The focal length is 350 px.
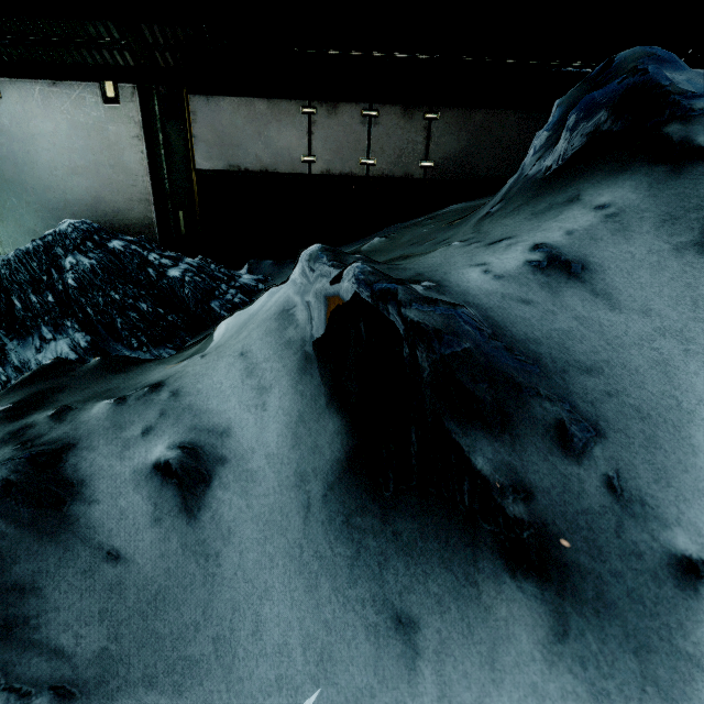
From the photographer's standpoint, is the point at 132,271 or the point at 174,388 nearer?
the point at 174,388

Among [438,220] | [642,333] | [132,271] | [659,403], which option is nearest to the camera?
[659,403]

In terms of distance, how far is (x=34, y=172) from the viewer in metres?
3.20

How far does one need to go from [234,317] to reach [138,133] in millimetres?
2509

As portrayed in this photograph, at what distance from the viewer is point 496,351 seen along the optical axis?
3.03 ft

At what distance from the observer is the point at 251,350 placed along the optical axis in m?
1.47

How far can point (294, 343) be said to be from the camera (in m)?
1.35

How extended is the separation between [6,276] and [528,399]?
3419 millimetres

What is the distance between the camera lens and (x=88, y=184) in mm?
3240

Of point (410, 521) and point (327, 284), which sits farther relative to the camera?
point (327, 284)

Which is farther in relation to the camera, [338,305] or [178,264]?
[178,264]

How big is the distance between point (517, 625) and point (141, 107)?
4146mm

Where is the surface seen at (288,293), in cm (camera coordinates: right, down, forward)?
(-28, -26, 155)

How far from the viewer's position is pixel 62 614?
936 millimetres

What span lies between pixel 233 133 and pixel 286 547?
3.36 m

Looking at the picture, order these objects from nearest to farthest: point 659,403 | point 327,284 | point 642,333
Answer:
point 659,403 < point 642,333 < point 327,284

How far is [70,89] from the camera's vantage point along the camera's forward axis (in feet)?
9.80

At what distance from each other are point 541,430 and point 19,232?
15.2 feet

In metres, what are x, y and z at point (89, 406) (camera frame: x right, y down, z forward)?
(-1.05, 0.22, 1.41)

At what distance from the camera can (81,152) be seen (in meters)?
3.15

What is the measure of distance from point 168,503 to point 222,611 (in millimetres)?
358

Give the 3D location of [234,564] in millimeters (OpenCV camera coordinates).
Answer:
(-340, 618, 1022)

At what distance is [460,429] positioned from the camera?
2.83 ft
